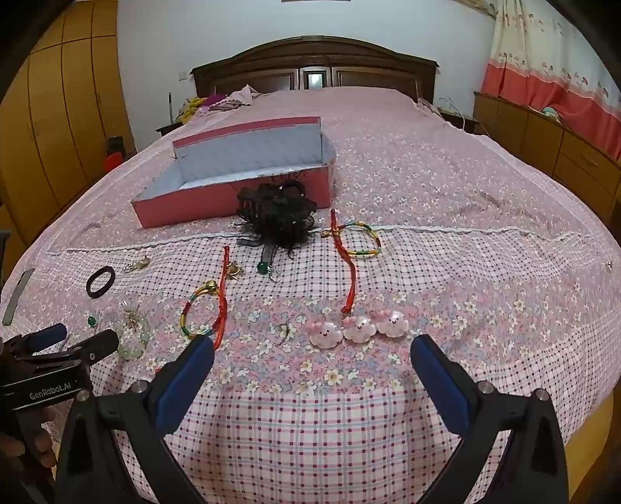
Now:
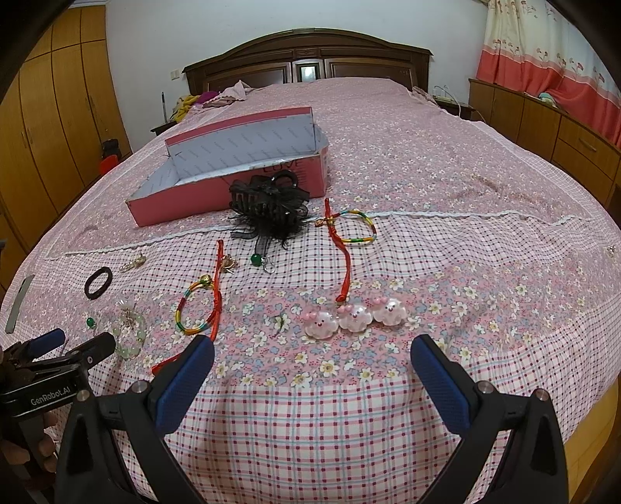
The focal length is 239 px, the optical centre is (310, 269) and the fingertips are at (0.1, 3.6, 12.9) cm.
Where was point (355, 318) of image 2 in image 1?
[360, 329]
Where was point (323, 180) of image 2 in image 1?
[329, 191]
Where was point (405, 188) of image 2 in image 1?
[409, 202]
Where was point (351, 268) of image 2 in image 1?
[356, 280]
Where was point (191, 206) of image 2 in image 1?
[197, 210]
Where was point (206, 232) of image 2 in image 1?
[212, 237]
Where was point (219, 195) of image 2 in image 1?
[226, 201]
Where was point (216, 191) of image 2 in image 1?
[223, 197]
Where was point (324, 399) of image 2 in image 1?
[328, 407]
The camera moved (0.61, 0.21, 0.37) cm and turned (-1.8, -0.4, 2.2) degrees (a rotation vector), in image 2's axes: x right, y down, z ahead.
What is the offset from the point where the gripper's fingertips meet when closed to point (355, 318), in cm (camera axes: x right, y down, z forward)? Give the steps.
In image 1: (360, 329)
Lens distortion: small
Without the rotation = (360, 329) rotated by (1.8, 0.4, -2.2) degrees = (363, 319)
Disparity in x = 363 − 355 = 8 px, too small to triangulate
Depth by eye ≈ 14.6 cm
Right of the camera = (x − centre x) × depth / focal length = (355 − 310) × 14.6 / 239 = 2.7 cm
Down from the camera = (y − centre y) × depth / focal length = (318 − 269) × 14.6 / 239 = 3.0 cm
Offset = (right, down, depth) − fingertips = (2.7, 3.0, 14.6) − (0.1, 3.6, 12.9) = (2.6, -0.6, 1.7) cm
Between the fingers? no
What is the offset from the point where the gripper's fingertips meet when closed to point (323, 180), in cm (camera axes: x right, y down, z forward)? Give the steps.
In image 1: (329, 191)
Lens distortion: small
Without the rotation = (329, 191) rotated by (1.8, 0.4, -2.2) degrees = (328, 182)
Disparity in x = 328 − 323 = 5 px, too small to triangulate
Depth by eye ≈ 25.5 cm
Right of the camera ≈ 1.4 cm
Down from the camera ≈ -9.9 cm
Offset = (right, down, depth) − fingertips = (1.4, -9.9, 25.5) − (0.1, 3.6, 12.9) = (1.3, -13.5, 12.6) cm
Between the fingers? no
